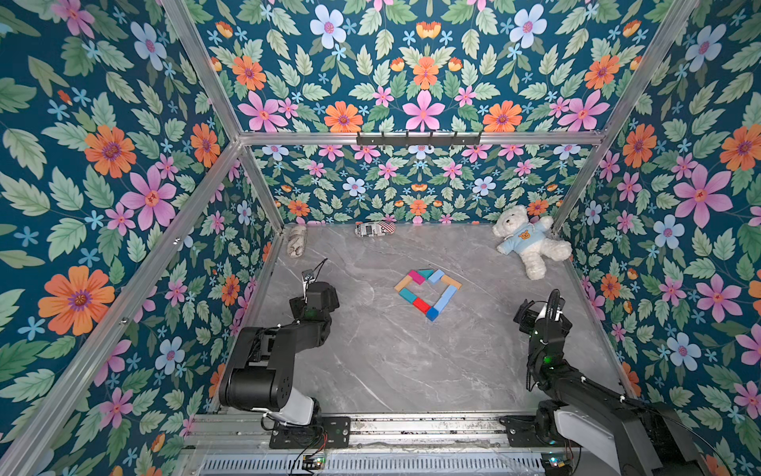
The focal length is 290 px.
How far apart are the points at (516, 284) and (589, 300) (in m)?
0.274
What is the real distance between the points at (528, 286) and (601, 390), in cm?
52.4
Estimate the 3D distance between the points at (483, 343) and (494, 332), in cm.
5.8
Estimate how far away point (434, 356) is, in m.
0.882
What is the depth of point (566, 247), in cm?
98.1
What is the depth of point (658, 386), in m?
0.781
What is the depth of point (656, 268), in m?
0.788
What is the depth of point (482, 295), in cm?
101.9
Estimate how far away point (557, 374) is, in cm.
63.7
